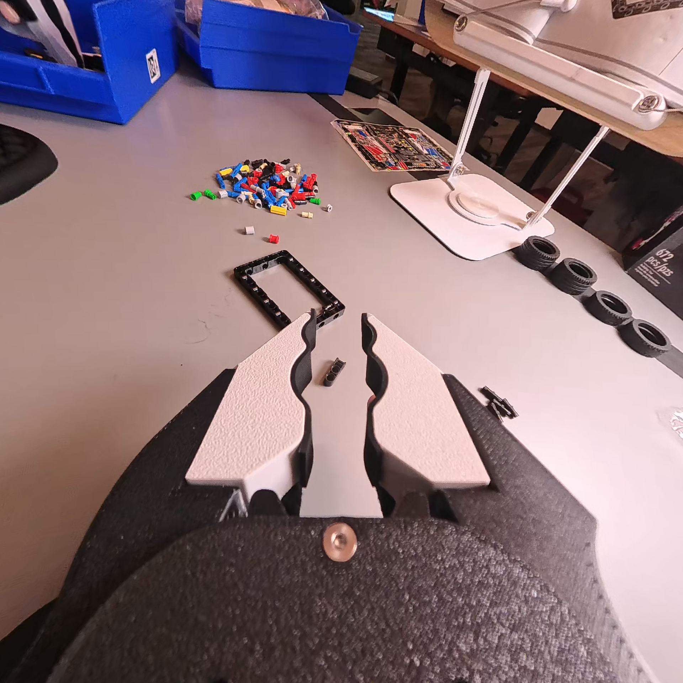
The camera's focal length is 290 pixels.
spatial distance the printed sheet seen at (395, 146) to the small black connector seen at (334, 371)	47.4 centimetres
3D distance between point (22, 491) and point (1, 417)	4.7 centimetres
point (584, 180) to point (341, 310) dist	237.3 centimetres
